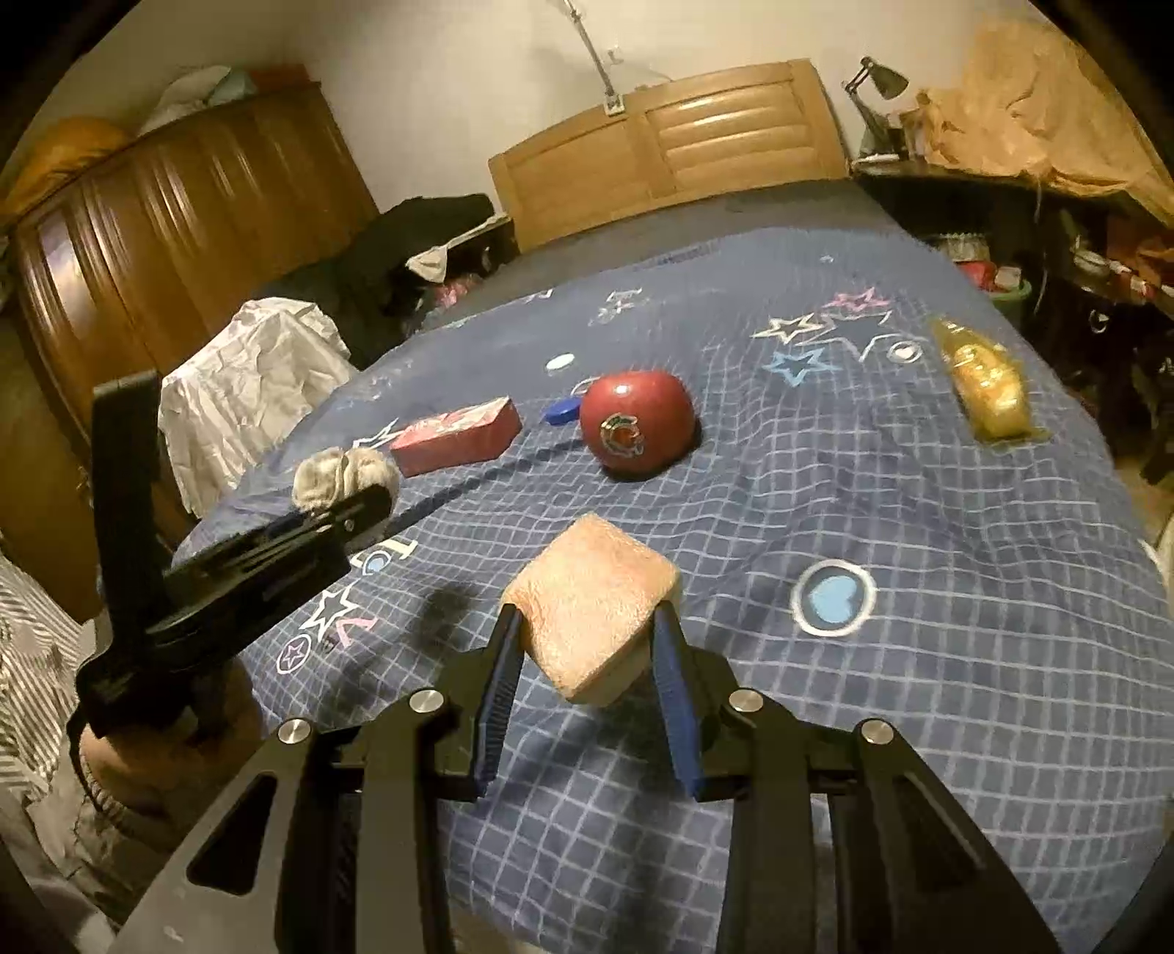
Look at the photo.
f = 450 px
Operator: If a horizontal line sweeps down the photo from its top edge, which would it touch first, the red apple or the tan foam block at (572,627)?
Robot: the red apple
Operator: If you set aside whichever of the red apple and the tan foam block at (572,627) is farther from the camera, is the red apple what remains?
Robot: no
